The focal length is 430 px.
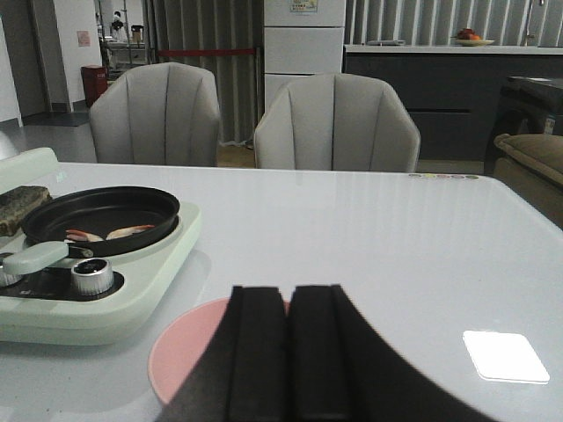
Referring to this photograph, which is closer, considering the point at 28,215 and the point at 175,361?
the point at 175,361

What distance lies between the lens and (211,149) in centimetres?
152.2

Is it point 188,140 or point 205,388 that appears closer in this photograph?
point 205,388

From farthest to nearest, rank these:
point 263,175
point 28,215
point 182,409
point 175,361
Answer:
point 263,175 → point 28,215 → point 175,361 → point 182,409

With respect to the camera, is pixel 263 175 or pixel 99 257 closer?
pixel 99 257

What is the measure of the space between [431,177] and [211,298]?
588 millimetres

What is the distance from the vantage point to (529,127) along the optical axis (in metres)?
1.79

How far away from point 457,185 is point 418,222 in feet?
0.72

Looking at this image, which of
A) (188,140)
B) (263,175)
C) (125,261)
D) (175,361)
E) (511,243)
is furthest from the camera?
(188,140)

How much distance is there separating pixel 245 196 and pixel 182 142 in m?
0.93

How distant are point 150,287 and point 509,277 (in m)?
0.41

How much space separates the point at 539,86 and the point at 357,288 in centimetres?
172.7

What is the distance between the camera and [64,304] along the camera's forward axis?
14.28 inches

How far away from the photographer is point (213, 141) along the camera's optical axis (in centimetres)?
151.7

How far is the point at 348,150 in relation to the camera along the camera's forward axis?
1.33 meters

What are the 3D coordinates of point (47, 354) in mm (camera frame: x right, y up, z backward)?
(-207, -138, -392)

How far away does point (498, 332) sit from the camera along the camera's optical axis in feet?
1.39

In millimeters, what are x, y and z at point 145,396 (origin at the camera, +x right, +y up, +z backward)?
(-107, -156, -349)

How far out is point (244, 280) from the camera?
0.51m

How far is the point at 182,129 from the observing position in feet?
5.32

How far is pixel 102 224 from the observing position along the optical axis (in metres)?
0.52

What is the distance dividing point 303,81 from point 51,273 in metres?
1.06

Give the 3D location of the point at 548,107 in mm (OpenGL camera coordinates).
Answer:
(1043, 361, -1691)
